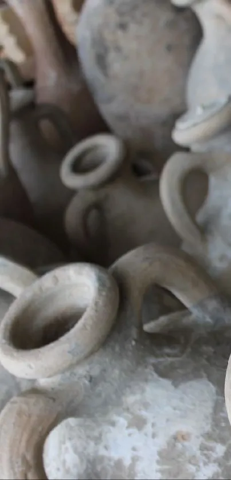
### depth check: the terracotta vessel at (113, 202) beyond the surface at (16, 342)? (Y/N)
Y

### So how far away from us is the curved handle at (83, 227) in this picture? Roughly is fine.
around 111 cm

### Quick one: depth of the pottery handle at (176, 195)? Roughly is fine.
around 97 cm

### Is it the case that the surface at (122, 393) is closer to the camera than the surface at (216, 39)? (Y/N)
Y

